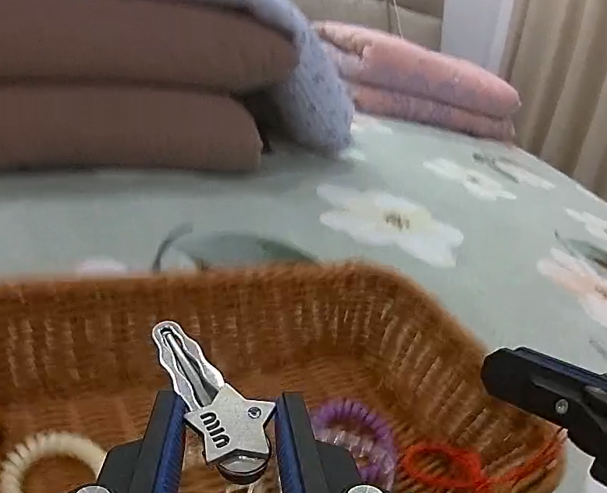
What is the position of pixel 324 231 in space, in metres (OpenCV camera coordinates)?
(0.022, -0.016, 0.511)

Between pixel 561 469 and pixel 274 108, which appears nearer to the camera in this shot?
pixel 561 469

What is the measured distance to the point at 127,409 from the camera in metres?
0.23

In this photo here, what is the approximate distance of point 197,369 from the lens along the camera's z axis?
0.435 feet

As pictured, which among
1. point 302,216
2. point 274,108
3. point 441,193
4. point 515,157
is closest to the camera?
point 302,216

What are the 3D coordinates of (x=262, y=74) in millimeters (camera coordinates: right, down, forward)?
(-48, -224, 598)

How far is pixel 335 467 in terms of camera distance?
88 millimetres

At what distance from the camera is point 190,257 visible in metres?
0.41

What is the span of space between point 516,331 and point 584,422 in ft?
1.04

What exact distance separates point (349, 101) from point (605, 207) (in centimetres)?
85.0

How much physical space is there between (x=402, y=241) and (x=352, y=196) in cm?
11.8

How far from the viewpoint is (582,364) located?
397mm

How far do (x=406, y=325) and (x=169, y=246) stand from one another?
222 millimetres

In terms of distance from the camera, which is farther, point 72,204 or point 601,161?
point 601,161

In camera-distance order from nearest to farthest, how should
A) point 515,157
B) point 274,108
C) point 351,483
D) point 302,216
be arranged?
point 351,483 < point 302,216 < point 274,108 < point 515,157

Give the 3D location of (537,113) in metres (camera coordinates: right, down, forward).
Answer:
(1.077, -0.608, 1.951)

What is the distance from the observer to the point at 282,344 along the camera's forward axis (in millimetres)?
293

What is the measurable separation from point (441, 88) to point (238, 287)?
1196mm

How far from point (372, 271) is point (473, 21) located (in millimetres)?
2236

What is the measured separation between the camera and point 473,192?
0.82m

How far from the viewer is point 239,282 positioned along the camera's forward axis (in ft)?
0.89

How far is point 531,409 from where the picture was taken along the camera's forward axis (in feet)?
0.50

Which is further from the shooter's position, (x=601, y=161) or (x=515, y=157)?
(x=601, y=161)
